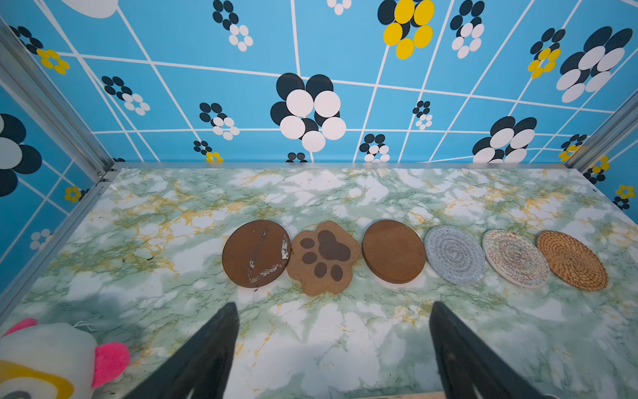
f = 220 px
### For this image, determine the depth of the point at [128, 91]. I need it in meters. Digits only.
0.422

### Depth reading at the point at [478, 279] in meters? Digits only.
0.373

### What is the Euclidean distance between the point at [280, 50] and the point at [386, 199] in meters? Digits only.
0.337

### What is the distance between the camera and the point at [448, 245] in meters? Digits only.
0.410

### Depth to the point at [386, 199], please. I need it in meters. Digits only.
0.483

### Camera distance of the point at [489, 371] in meters? Digits only.
0.062

### From where this photo was taken, how far away is the point at [280, 50] in meters? Digits only.
0.395

